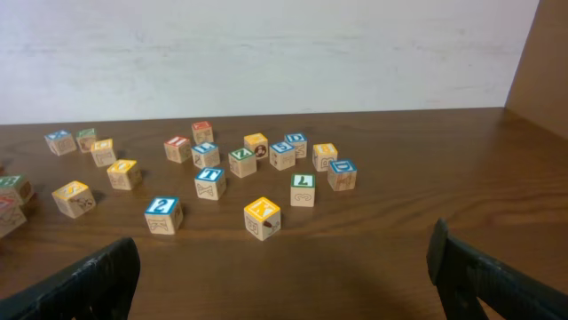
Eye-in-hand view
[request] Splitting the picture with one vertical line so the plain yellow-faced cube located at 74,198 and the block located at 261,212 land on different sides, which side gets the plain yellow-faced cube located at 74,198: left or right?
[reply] left
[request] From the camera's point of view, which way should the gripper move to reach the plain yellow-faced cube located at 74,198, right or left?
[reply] left
